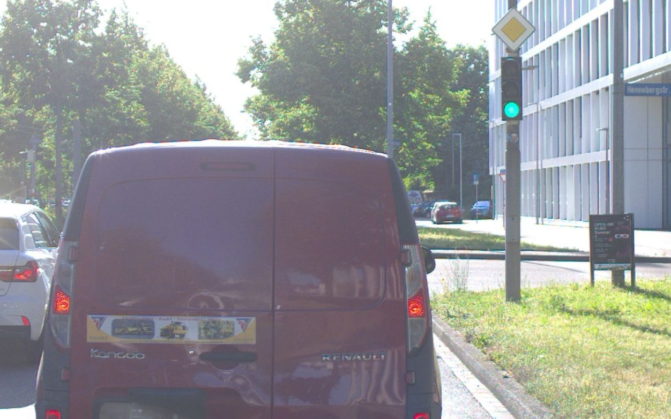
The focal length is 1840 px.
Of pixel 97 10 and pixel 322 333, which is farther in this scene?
pixel 97 10

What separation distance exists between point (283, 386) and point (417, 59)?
58859 millimetres

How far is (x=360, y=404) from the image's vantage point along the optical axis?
759cm

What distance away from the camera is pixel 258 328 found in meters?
7.56

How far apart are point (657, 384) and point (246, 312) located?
6722 mm

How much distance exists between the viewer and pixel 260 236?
7568mm

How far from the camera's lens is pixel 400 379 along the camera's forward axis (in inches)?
300

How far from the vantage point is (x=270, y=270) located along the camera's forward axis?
759 cm

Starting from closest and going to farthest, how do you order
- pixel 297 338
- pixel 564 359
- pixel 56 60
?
pixel 297 338
pixel 564 359
pixel 56 60

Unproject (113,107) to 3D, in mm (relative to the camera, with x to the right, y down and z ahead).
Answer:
(-8601, -3946, 71288)

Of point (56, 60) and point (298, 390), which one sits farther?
point (56, 60)

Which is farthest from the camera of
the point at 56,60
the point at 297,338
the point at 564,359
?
the point at 56,60

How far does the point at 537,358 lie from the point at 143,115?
213 ft

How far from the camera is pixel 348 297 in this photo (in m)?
7.59

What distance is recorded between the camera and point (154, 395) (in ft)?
24.8

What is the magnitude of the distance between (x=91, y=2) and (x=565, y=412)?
57643 millimetres

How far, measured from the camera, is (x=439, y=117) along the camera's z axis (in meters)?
68.0

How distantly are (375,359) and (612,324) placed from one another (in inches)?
477

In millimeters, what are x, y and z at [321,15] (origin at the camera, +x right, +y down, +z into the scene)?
(-529, -7267, 69396)

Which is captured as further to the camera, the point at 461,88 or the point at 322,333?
the point at 461,88

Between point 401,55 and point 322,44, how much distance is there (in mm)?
3004

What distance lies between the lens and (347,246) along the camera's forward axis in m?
7.63

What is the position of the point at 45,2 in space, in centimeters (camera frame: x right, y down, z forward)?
(-1085, -770, 6866)
